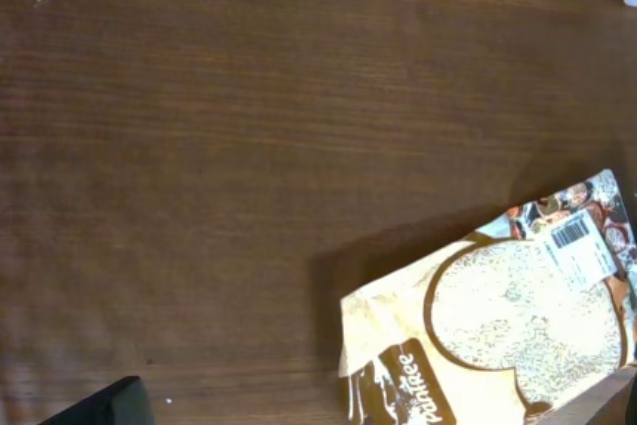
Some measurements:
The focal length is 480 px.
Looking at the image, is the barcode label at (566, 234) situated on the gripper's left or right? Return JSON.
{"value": "right"}

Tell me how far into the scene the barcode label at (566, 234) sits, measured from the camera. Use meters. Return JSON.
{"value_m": 0.332}

